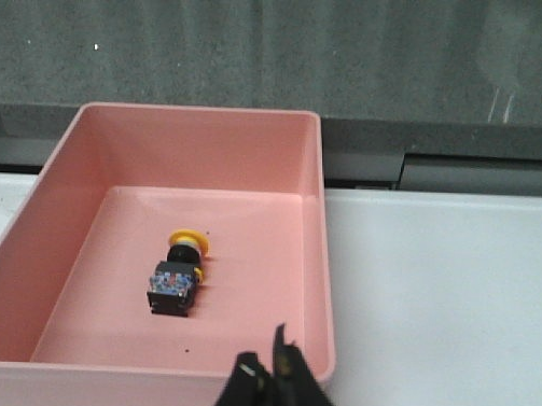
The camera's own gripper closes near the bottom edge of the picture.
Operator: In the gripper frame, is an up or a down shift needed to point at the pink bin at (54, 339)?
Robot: down
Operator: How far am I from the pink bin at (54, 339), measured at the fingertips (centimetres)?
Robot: about 36.5 centimetres
